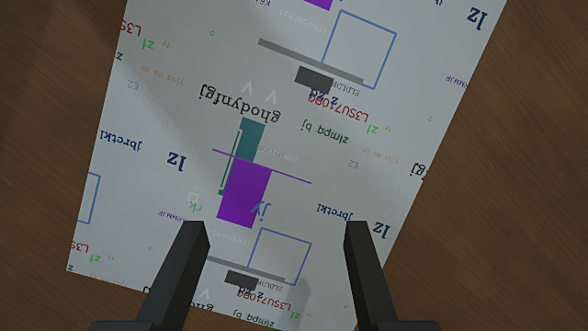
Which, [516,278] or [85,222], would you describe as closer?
[85,222]

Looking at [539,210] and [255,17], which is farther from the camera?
[539,210]

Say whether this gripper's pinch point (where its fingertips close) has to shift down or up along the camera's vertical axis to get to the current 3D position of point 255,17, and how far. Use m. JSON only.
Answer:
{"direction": "up", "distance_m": 0.122}

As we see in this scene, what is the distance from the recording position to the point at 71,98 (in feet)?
0.513

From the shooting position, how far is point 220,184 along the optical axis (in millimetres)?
170

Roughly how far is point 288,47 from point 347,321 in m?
0.198

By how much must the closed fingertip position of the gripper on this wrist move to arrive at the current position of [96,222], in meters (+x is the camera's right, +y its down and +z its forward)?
(-0.122, 0.004, 0.039)

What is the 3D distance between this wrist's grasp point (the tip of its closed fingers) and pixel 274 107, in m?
0.077

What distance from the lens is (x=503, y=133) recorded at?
0.172 meters

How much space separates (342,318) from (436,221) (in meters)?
0.101

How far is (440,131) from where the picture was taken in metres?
0.170

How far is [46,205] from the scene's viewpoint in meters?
0.168

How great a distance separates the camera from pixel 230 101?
0.526 feet

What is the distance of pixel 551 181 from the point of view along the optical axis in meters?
0.180

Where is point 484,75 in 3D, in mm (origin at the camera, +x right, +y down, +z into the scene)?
(122, -57, 164)

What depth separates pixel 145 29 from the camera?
151 millimetres

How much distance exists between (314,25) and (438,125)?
0.102m

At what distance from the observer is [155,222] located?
17.3 cm

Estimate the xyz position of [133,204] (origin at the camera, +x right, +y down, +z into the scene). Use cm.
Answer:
(-10.6, 2.6, 17.0)

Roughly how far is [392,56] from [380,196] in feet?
0.296

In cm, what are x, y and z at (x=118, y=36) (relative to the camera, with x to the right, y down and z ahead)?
(-10.3, -7.6, 15.1)

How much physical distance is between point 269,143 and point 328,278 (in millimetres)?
106

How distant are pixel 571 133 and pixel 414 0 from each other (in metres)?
0.141

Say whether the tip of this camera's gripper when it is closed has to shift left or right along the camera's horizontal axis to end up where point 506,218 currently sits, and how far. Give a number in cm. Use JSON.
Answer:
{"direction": "right", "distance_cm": 16.2}

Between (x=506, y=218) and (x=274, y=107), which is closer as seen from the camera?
(x=274, y=107)
